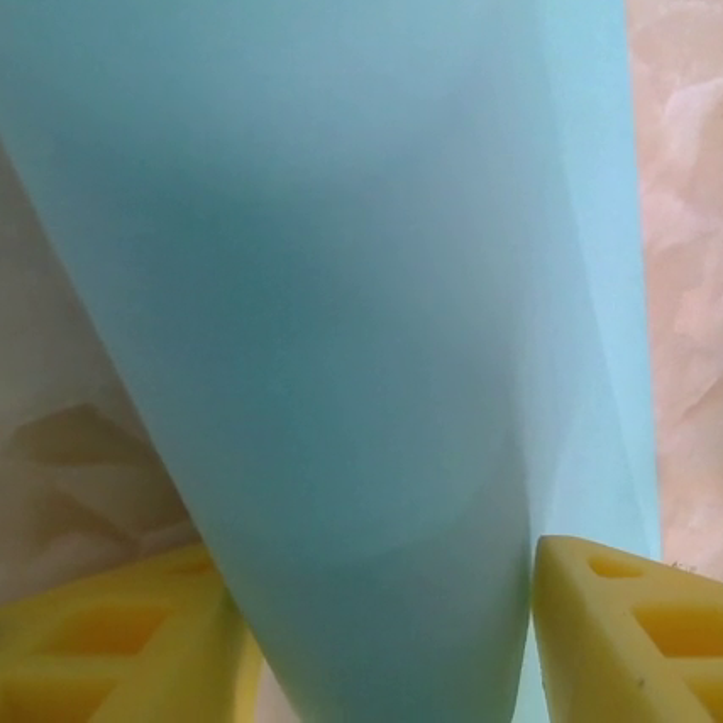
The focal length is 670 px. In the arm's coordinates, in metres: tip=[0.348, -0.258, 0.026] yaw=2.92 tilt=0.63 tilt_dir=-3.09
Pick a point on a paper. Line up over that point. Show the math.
Paper: pixel (341, 249)
Spot straight below the gripper: (360, 528)
Offset right in the picture ≈ -0.005 m
Offset up in the picture ≈ 0.044 m
Picture right, in the arm's axes = (cos(yaw), sin(yaw)) = (cos(2.92), sin(2.92)) = (-0.976, 0.220)
Picture up, in the arm's axes = (-sin(yaw), cos(yaw)) = (-0.220, -0.976)
Move = offset right · picture right + offset up · picture up = -0.005 · (-0.976, 0.220) + 0.044 · (-0.220, -0.976) = (-0.005, -0.044) m
Target = tip + move = (0.348, -0.258) + (-0.005, -0.044) = (0.343, -0.302) m
Length of the move = √((-0.005)² + (-0.044)²) = 0.044 m
Lined up before the move (within 0.02 m)? 0.044 ≥ 0.02, so no
